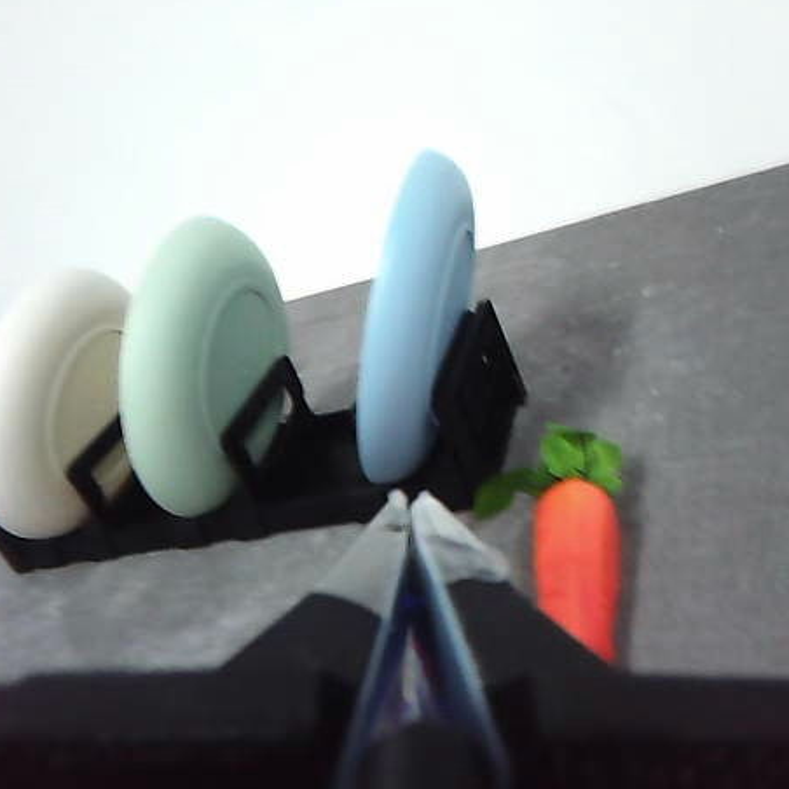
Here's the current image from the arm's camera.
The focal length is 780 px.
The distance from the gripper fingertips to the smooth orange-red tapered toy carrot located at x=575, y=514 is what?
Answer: 25.2 cm in a straight line.
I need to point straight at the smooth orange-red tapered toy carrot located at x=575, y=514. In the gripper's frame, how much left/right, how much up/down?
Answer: You'd move 7.7 cm right and 12.6 cm down.
